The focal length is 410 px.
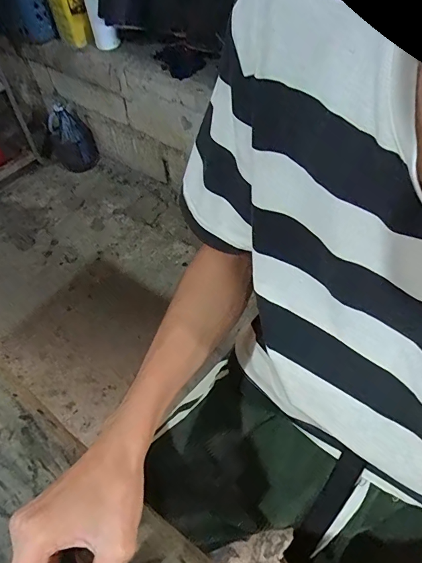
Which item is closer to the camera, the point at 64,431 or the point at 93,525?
the point at 93,525

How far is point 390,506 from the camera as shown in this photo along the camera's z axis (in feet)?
1.321

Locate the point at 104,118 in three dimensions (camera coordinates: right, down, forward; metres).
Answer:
(-0.454, -0.691, 1.737)

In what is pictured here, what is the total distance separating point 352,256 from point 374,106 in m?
0.107

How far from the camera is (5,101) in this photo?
181.4 cm

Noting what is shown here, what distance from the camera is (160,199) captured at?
1734 millimetres

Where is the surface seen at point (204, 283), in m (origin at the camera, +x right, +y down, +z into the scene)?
(-0.006, 0.002, 0.407)

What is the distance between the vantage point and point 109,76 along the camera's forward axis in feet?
4.990

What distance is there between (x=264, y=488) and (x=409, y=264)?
1.034 ft

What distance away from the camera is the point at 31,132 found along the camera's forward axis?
80.45 inches

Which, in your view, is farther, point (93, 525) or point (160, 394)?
point (160, 394)

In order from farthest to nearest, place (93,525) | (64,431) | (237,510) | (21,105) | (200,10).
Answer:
(21,105)
(200,10)
(237,510)
(64,431)
(93,525)

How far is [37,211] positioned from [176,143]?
0.624 m

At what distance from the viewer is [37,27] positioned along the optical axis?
159.8cm

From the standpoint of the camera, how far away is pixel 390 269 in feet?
0.887

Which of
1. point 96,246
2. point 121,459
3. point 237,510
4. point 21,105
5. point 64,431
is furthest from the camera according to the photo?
point 21,105

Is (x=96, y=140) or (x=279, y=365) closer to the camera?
(x=279, y=365)

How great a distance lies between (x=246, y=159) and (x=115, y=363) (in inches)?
42.67

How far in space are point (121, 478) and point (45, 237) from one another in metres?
1.481

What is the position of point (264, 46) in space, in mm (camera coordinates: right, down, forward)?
(32, -141, 246)

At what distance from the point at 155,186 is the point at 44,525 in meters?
1.614

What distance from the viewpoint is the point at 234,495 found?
467 millimetres

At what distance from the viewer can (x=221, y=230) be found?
397 millimetres
